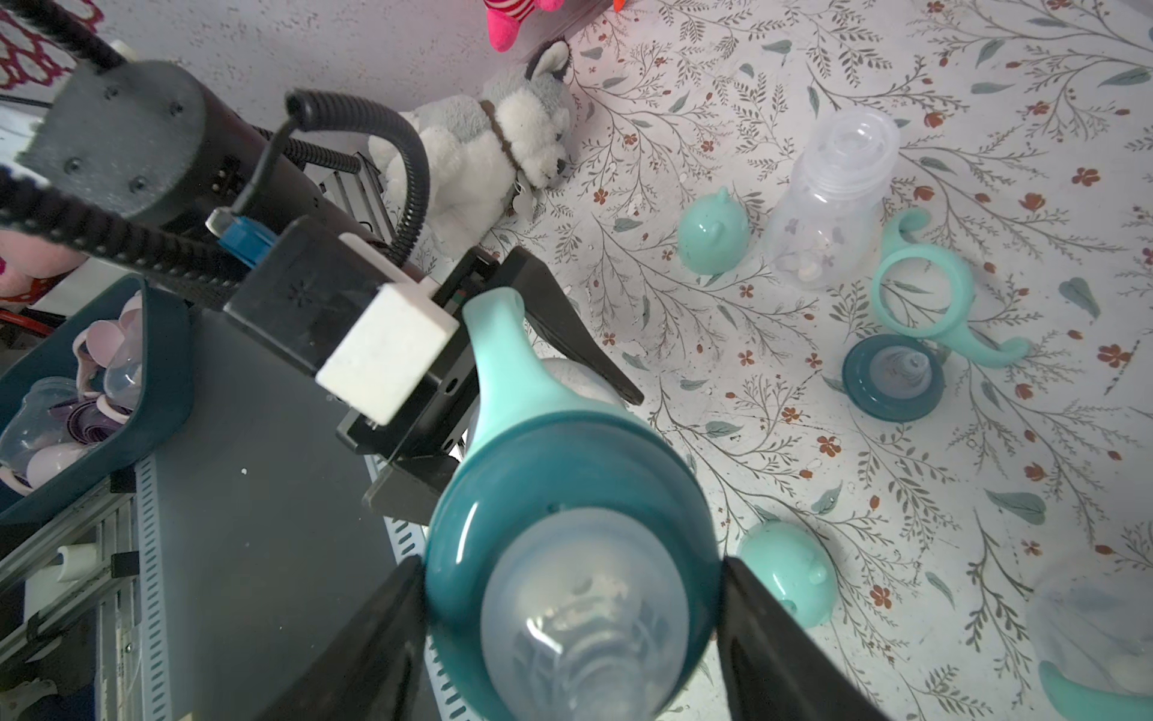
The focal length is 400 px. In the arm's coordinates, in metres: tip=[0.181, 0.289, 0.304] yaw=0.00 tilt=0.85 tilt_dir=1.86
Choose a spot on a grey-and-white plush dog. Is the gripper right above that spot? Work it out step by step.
Grey-and-white plush dog: at (498, 143)
Going straight down, the gripper lands at: (574, 583)
Offset right in the image ≈ -0.152 m
Offset up in the image ≈ 0.360 m
Image right, in the arm's axes = (cos(yaw), sin(yaw)) = (cos(0.00), sin(0.00)) = (1.000, 0.000)
Image up, in the arm's axes = (-sin(yaw), cos(yaw)) = (0.000, 1.000)
Move = offset right × image right + offset up × image up = -0.152 × (1.000, 0.000) + 0.360 × (0.000, 1.000) = (-0.152, 0.360) m
Goal = tip + move = (0.181, 0.289) + (-0.152, 0.360) = (0.029, 0.649) m
Distance to move = √((-0.152)² + 0.360²) = 0.391 m
Lined up (within 0.02 m)? 0.391 ≥ 0.02, so no
